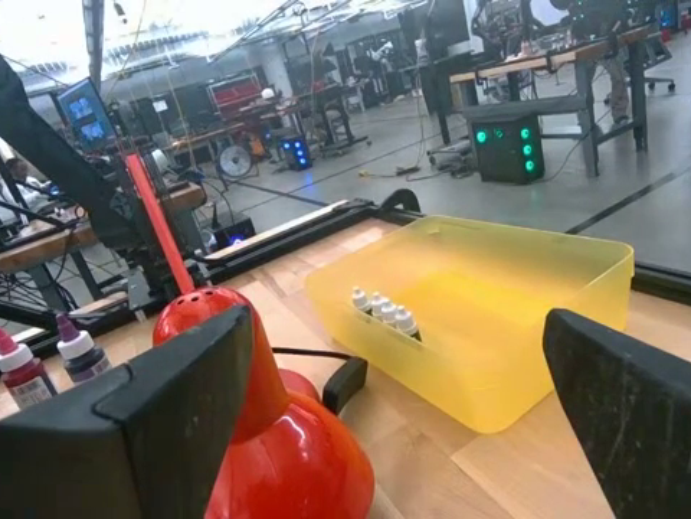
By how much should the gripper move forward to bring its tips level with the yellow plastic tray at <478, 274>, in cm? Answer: Approx. 38.0 cm
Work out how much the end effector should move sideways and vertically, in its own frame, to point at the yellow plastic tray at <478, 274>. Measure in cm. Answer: 12.1 cm right and 13.8 cm down
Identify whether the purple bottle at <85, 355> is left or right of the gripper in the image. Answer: Left
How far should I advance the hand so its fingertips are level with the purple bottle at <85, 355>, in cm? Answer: Approx. 27.6 cm
